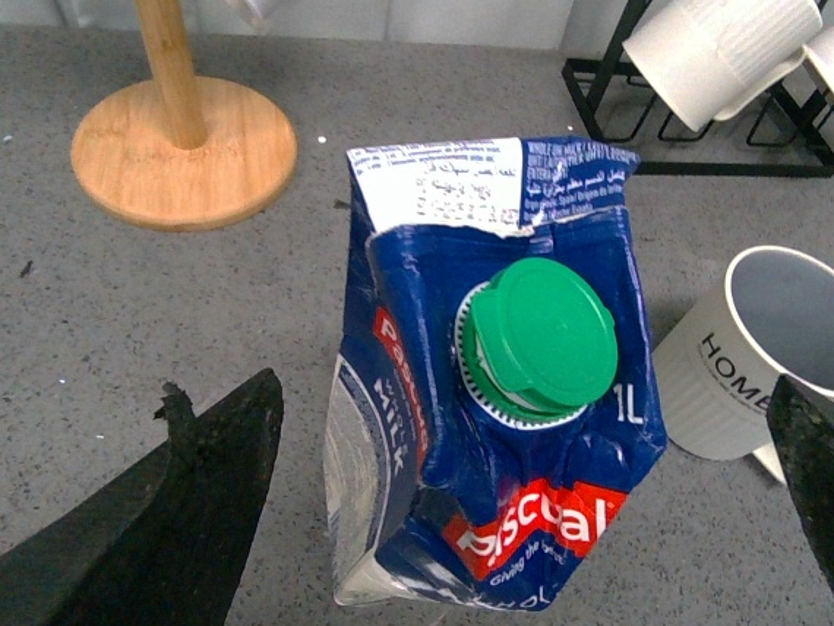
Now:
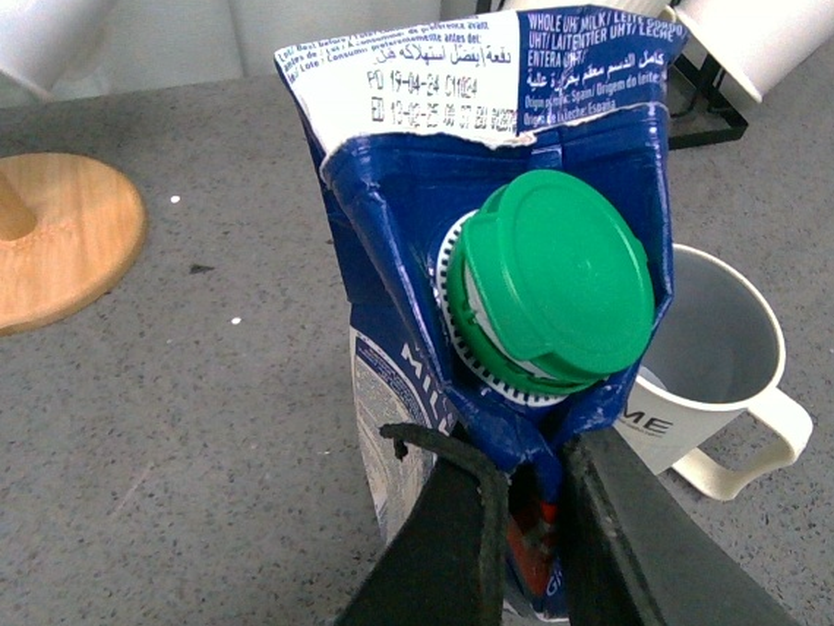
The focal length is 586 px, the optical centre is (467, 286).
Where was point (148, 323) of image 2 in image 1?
[296, 244]
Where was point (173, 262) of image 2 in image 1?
[319, 195]
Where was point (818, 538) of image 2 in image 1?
out of view
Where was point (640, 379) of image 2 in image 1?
[765, 358]
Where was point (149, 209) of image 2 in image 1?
[300, 145]
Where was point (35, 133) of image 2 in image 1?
[202, 59]
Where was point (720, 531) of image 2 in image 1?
[786, 517]
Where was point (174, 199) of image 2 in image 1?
[321, 139]
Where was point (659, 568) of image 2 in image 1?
on the gripper
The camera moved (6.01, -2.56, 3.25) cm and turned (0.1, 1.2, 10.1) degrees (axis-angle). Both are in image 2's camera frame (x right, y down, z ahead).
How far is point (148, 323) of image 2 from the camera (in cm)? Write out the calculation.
Same point in image 1: (296, 244)
Lens distortion: small
With the camera's turn undone = (296, 244) rotated by (-0.1, -1.2, -10.1) degrees = (278, 277)
Shift in x = 278 - 148 = 130 px
Pixels from centre = 278 - 467 = -189 px
Depth = (focal length * move right - pixels from centre * move ahead) / shift = (586 * 6.01 - (-189) * 3.25) / 130 = (3521.86 - (-614.25)) / 130 = 4136.11 / 130 = 31.8 cm
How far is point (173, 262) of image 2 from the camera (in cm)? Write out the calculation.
Same point in image 1: (319, 195)
Lens distortion: small
With the camera's turn undone = (319, 195) rotated by (-0.1, -1.2, -10.1) degrees = (292, 224)
Shift in x = 292 - 173 = 119 px
Pixels from centre = 292 - 467 = -175 px
Depth = (focal length * move right - pixels from centre * move ahead) / shift = (586 * 6.01 - (-175) * 3.25) / 119 = (3521.86 - (-568.75)) / 119 = 4090.61 / 119 = 34.4 cm
